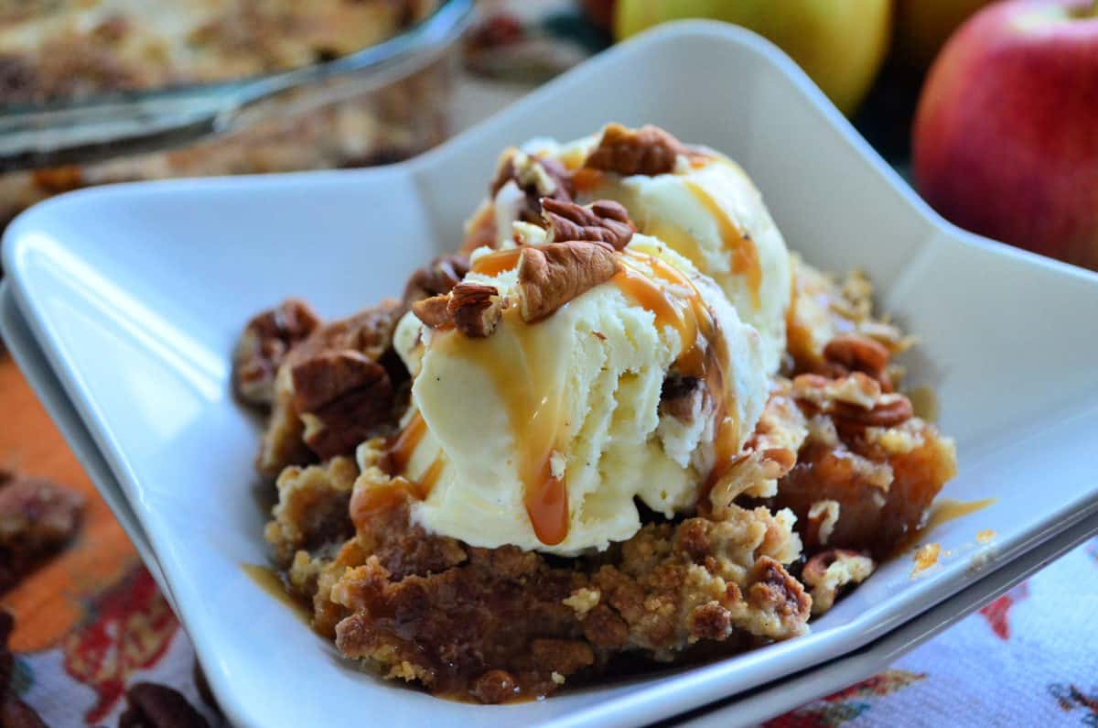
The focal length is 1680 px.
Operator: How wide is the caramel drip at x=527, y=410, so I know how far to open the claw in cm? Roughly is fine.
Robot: I'd put it at 1 cm.
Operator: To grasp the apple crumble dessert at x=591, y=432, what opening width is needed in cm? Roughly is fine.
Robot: Close to 10 cm.
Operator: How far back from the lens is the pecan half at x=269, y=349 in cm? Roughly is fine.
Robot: 32 cm from the camera.
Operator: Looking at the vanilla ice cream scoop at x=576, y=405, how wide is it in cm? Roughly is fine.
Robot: Something like 6 cm.
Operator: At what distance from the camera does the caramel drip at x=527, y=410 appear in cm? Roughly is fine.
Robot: Roughly 25 cm.
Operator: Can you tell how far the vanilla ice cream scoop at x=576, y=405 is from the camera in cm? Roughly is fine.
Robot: That's 25 cm.
